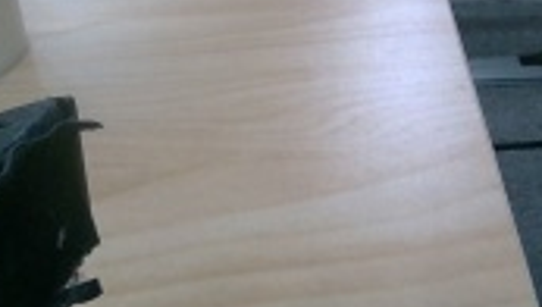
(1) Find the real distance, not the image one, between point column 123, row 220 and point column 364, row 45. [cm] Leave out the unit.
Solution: 11.4
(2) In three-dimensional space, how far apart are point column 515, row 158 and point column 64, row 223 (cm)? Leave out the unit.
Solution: 116.2
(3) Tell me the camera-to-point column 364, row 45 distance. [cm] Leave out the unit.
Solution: 25.9
